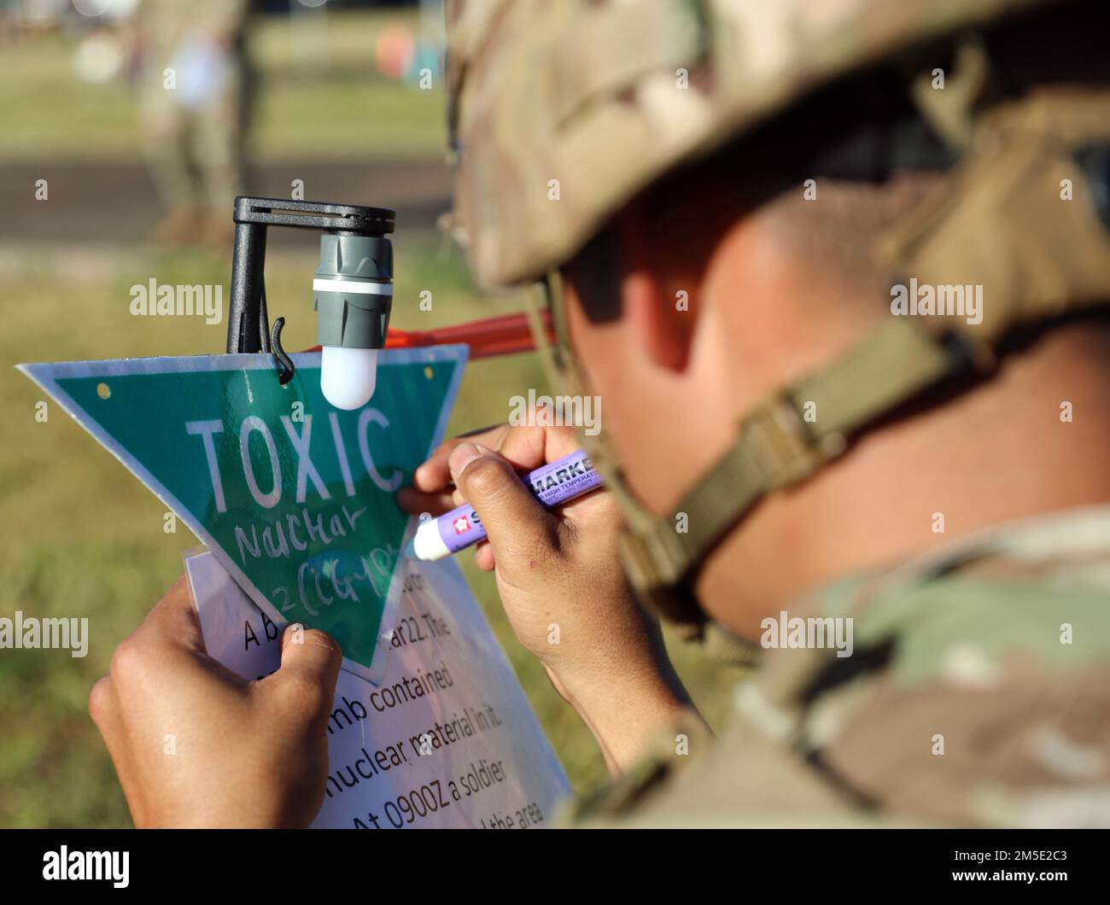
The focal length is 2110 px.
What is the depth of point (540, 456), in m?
1.28
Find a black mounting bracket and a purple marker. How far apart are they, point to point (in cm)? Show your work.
Black mounting bracket: pixel (254, 262), depth ≈ 118.8 cm
Purple marker: pixel (469, 521), depth ≈ 122.1 cm
Offset across the image ≈ 18.9 cm
Depth offset = 122.1 - 118.8 = 3.3 cm
Distance = √(offset across the image² + depth offset²) = √(18.9² + 3.3²) = 19.2 cm
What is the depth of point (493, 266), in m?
0.99
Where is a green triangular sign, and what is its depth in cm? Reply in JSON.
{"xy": [278, 472], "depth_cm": 116.3}
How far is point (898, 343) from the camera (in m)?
0.90
